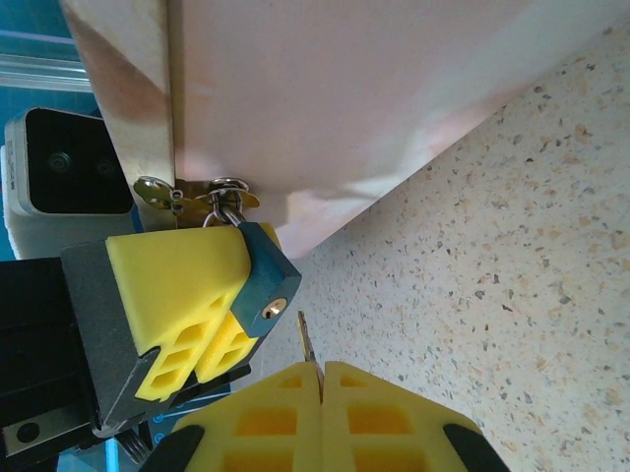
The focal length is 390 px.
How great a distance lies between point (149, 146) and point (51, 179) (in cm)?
8.5

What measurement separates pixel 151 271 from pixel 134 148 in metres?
0.033

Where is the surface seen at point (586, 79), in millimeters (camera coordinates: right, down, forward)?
(70, -42, 99)

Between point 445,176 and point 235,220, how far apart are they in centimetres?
8.4

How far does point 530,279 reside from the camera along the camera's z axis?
4.67 inches

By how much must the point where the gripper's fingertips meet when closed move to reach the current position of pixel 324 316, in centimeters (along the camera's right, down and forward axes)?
(0.4, 1.9, 17.9)

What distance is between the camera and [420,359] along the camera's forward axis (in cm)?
17.2

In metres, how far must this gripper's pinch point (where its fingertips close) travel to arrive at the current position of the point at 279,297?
0.025

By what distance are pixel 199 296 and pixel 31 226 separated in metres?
0.098

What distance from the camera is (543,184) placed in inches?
4.43

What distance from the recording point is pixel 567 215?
4.19 inches

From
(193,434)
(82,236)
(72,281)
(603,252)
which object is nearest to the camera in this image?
(193,434)

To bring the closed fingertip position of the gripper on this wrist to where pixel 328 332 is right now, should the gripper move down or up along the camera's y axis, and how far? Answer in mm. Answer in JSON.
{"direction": "down", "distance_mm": 30}

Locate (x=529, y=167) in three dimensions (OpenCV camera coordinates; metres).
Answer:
(0.065, -0.022, 0.117)

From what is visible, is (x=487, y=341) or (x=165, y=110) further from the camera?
(x=487, y=341)

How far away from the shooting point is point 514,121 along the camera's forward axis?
0.120 meters

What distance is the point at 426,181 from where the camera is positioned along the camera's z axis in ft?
0.529

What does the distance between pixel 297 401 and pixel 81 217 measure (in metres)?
0.134

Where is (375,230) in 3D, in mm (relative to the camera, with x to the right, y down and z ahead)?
(31, -5, 202)

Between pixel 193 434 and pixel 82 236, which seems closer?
pixel 193 434

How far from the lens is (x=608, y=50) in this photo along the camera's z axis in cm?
9.4

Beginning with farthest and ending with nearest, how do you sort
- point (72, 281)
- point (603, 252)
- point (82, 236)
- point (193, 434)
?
point (82, 236)
point (72, 281)
point (603, 252)
point (193, 434)

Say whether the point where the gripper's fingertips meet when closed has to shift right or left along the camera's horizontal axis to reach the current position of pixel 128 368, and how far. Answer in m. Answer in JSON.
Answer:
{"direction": "left", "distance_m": 0.053}

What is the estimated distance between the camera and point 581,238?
10.3 centimetres

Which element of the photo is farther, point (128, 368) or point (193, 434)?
point (128, 368)

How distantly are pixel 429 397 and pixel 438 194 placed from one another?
8.9cm

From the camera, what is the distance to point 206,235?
0.353ft
